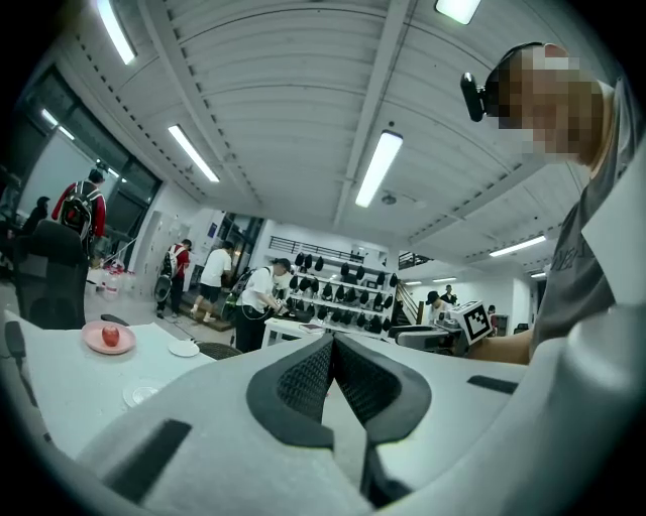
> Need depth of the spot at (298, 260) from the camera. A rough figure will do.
Approx. 2.8 m
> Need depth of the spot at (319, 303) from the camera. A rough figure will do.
Approx. 2.7 m
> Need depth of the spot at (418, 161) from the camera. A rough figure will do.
Approx. 1.6 m
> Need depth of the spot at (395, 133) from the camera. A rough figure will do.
Approx. 1.0 m
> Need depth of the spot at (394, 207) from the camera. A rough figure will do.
Approx. 2.6 m
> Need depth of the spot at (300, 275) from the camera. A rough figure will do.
Approx. 2.8 m
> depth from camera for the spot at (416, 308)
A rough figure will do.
Approx. 5.6 m
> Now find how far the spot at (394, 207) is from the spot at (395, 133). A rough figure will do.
Approx. 1.7 m
